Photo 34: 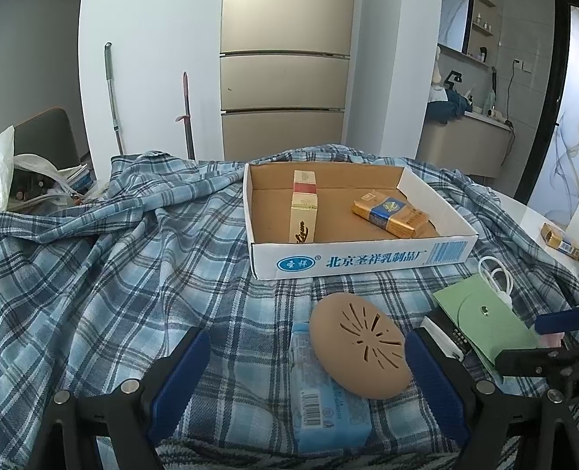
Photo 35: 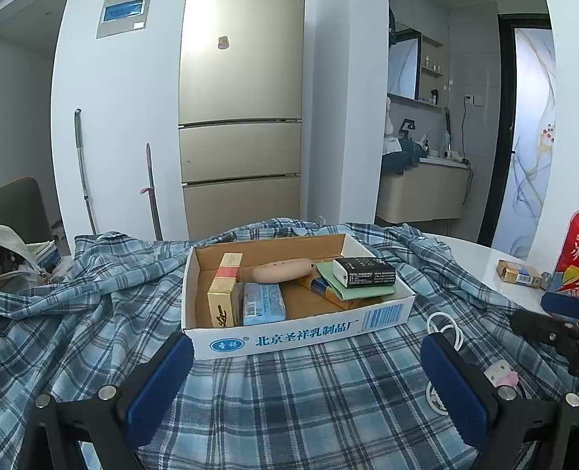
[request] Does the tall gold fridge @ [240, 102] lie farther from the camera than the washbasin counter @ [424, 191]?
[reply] No
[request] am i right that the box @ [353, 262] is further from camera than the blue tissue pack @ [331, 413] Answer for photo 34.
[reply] Yes
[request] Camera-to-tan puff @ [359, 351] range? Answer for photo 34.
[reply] 14.5 centimetres
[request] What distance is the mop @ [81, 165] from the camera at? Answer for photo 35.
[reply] 126.6 centimetres
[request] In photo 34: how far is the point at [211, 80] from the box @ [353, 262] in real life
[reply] 151.1 centimetres
